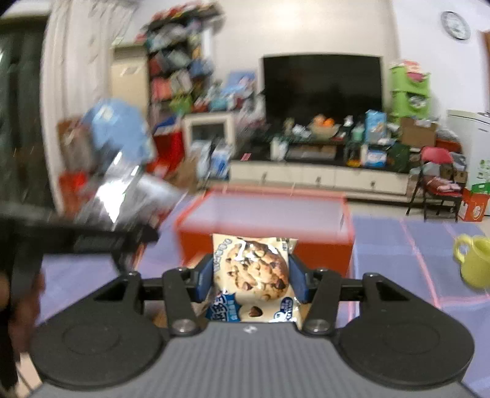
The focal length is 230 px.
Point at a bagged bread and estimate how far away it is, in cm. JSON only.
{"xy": [254, 289], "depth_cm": 10.8}
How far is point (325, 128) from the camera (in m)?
1.541
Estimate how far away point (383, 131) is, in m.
1.418
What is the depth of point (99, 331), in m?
0.045
